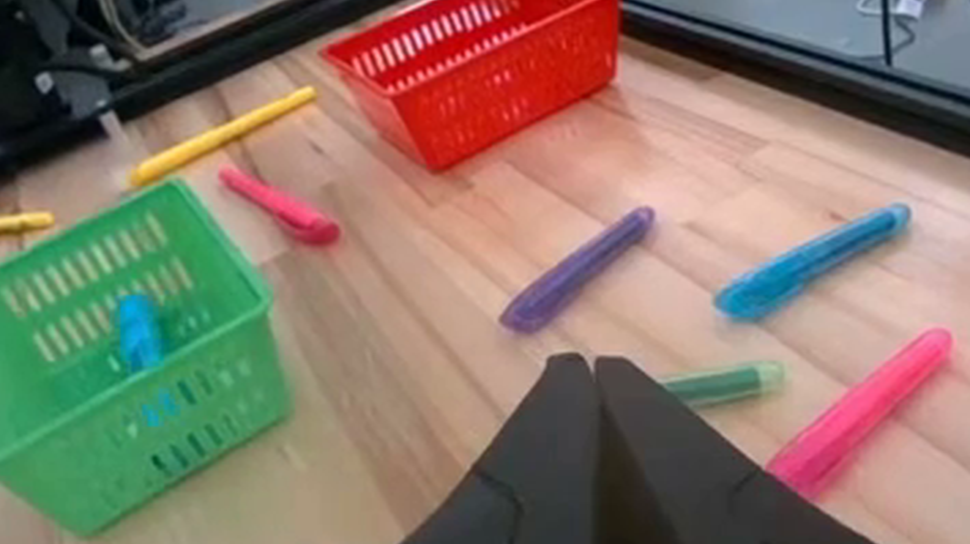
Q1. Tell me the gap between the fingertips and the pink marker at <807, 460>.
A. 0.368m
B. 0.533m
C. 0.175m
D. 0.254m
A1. C

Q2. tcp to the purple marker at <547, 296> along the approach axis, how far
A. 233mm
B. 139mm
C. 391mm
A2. A

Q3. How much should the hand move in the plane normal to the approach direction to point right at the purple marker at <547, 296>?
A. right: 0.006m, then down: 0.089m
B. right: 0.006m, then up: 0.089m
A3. A

